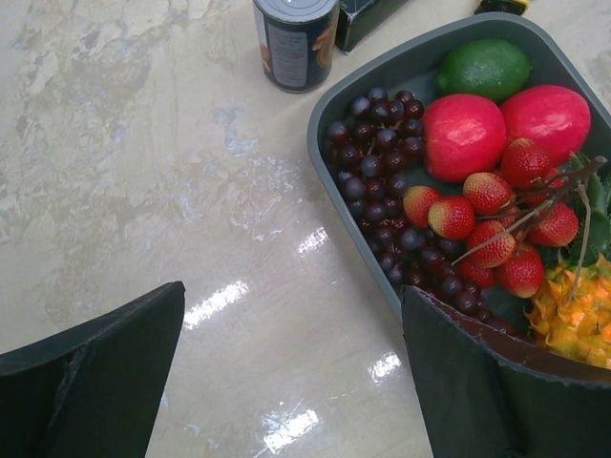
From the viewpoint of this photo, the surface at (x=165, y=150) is thirty-eight centimetres away.
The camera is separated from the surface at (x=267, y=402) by thirty-four centimetres.
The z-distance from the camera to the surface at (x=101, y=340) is nine centimetres.
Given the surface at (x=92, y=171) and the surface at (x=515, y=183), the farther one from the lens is the surface at (x=92, y=171).
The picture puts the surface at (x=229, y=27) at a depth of forty centimetres.
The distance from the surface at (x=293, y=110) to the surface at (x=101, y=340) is thirty-four centimetres.
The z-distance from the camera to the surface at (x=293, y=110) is thirty-nine centimetres.
